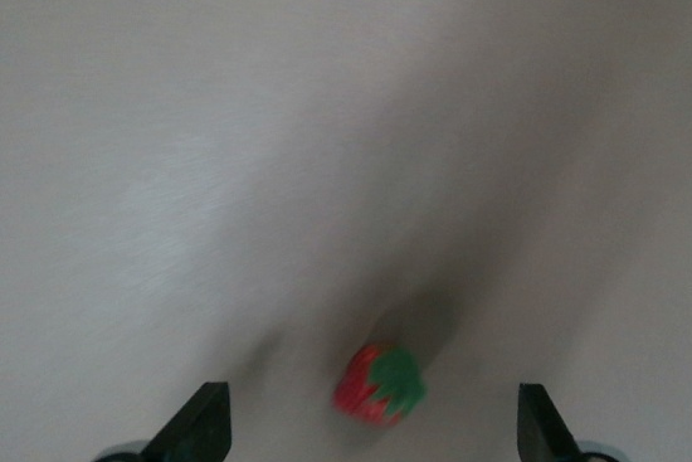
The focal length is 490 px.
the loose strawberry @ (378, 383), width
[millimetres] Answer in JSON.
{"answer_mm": 31}

